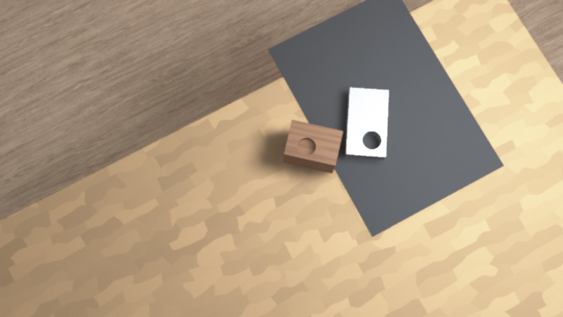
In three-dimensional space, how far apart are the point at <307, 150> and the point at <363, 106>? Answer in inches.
6 inches
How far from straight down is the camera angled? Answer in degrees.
12 degrees
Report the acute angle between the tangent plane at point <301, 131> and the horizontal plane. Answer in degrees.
0 degrees
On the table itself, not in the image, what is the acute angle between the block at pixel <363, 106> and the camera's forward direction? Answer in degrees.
7 degrees
